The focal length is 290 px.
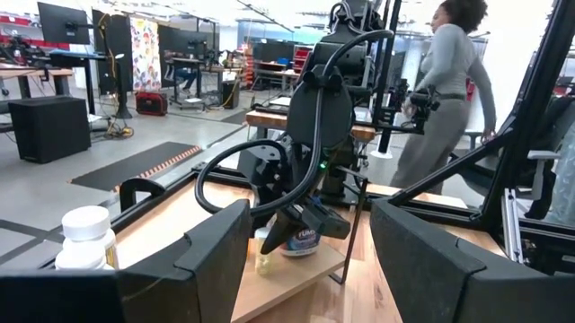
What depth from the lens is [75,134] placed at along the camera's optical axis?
3022 mm

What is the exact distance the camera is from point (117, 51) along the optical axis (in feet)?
13.48

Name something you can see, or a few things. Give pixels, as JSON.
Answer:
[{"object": "person", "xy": [449, 82]}]

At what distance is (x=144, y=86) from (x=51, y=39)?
1.80 metres

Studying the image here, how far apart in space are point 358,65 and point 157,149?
11.423 ft

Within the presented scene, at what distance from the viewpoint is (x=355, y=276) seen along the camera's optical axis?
0.48 m

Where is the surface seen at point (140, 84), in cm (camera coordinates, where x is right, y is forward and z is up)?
(-257.2, 499.3, 137.0)

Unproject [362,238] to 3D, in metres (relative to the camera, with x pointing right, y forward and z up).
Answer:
(0.148, 0.590, -0.151)

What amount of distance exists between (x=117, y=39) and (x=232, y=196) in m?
4.51

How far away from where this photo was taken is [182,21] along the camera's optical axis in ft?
16.96

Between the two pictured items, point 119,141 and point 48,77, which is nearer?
point 48,77

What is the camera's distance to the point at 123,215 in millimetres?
548

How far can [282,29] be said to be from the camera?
5024mm

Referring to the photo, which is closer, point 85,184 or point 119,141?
point 85,184

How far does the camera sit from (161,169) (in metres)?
2.90

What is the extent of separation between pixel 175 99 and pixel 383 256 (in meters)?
5.78

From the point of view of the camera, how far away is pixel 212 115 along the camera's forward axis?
522.2 cm
